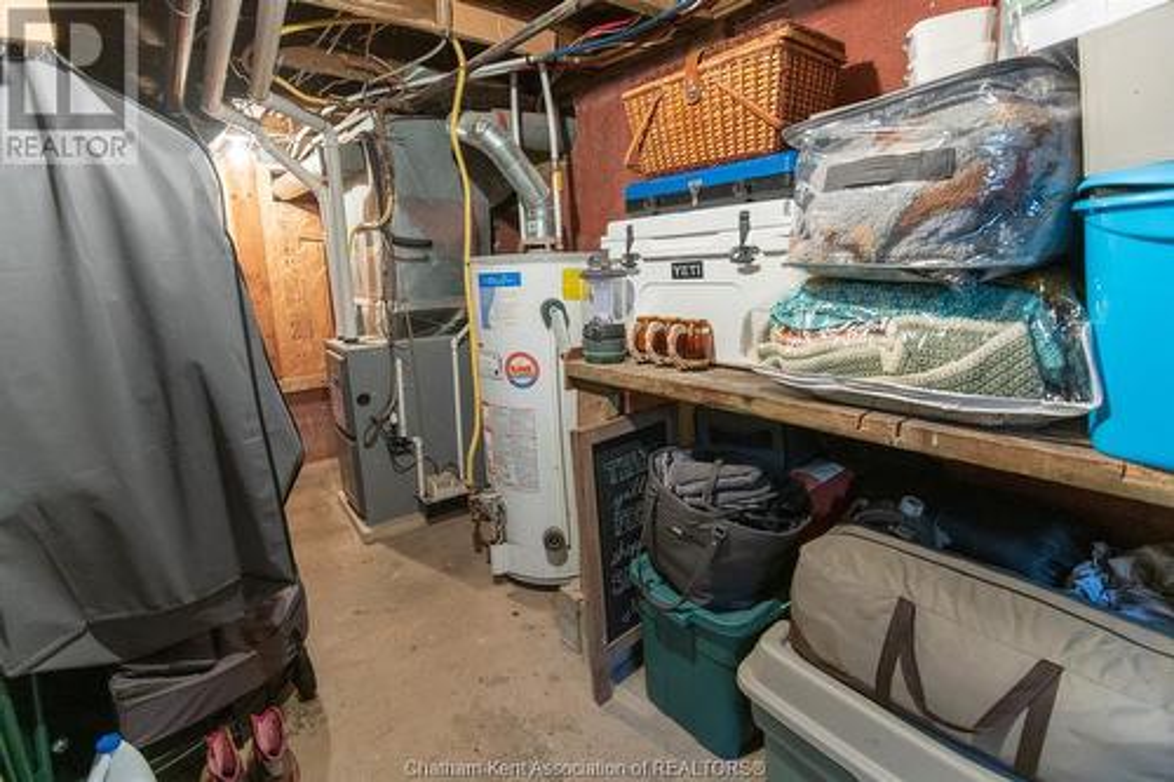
which of the white cooler seen at (710, 268) and the white pvc pipe seen at (329, 214) does the camera see from farther away
Reply in plain English. Measured from the camera, the farther of the white cooler seen at (710, 268) and the white pvc pipe seen at (329, 214) is the white pvc pipe.
closer one? the surface at (409, 414) / the wicker basket seen at (731, 99)
Reply in plain English. Looking at the surface at (409, 414) and the wicker basket seen at (731, 99), what sits nearer the lens is the wicker basket seen at (731, 99).
Estimate how far from the lens the folded blanket seen at (935, 336) is. Answer in m. Reply in plain English. The camera sees the folded blanket seen at (935, 336) at a depth of 1.1 m.
Depth to the green plastic bucket seen at (700, 661), please. Answer in m. Reply in plain English. In this image, the depth of the green plastic bucket seen at (700, 661) is roughly 1.7 m.
So how far away from us is the surface at (552, 329) in this picture (m)? Reply in plain English. The camera is separated from the surface at (552, 329) by 2.3 m.
how far away is the surface at (383, 367) from the camera in this shot
Answer in m. Reply in plain English. The surface at (383, 367) has a depth from the camera of 2.9 m.
